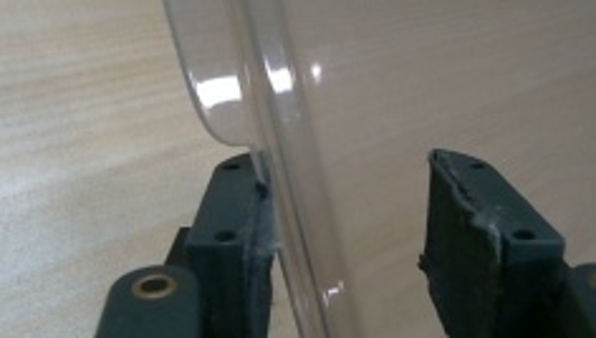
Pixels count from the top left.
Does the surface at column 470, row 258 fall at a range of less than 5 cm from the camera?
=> No.
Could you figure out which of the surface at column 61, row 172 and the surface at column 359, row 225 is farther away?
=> The surface at column 359, row 225.
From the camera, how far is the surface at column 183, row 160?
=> Approx. 13.3 cm.
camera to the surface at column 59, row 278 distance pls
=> Approx. 10.9 cm.
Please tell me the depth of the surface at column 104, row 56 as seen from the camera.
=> Approx. 13.5 cm.
